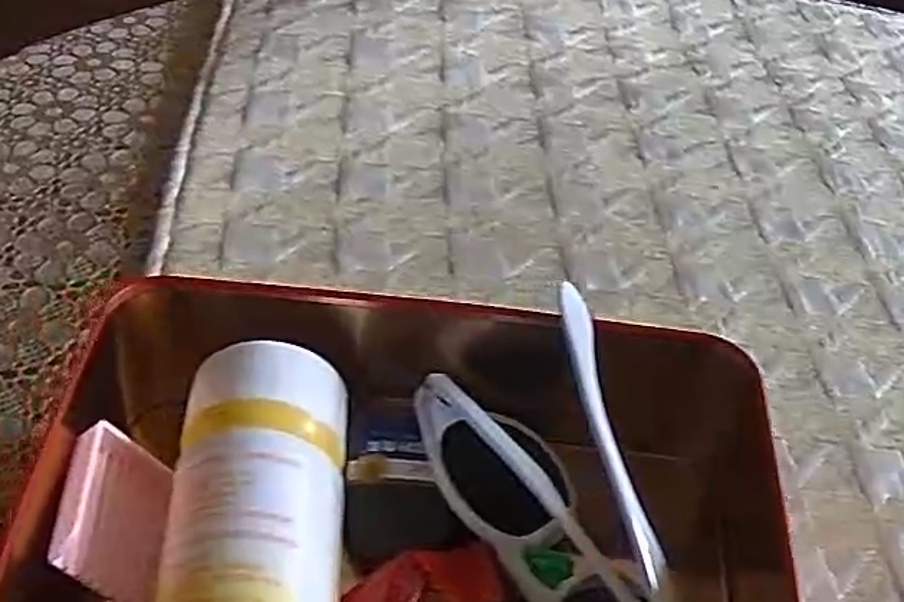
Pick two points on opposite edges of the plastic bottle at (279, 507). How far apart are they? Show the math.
True size ≈ 4.4 cm
Endpoints: (171, 501), (343, 511)
Size in pixels = sqrt((343 - 171)^2 + (511 - 501)^2) = 172 px
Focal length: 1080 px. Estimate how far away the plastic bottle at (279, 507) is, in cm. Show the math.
Distance = focal length * true size / size in pixels = 1080 * 4.4 / 172 = 27.6 cm
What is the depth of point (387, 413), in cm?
31.3
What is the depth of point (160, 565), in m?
0.269
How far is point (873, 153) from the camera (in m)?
0.507
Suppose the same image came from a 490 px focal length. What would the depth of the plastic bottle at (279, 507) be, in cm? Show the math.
Distance = focal length * true size / size in pixels = 490 * 4.4 / 172 = 12.5 cm
